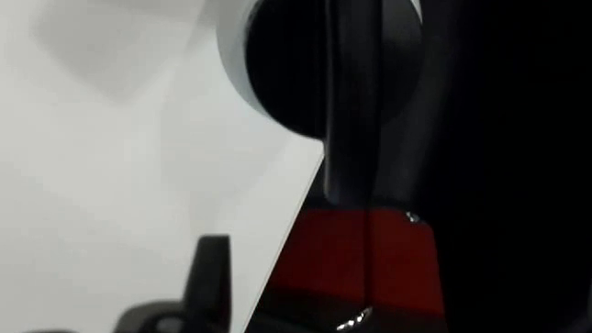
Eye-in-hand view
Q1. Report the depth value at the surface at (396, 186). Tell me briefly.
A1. From the viewpoint of this photo, the surface at (396, 186) is 821 millimetres away.

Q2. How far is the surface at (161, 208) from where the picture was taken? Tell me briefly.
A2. The camera sees the surface at (161, 208) at a depth of 543 millimetres.

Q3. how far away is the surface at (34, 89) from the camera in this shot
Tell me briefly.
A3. Measured from the camera, the surface at (34, 89) is 494 millimetres away.

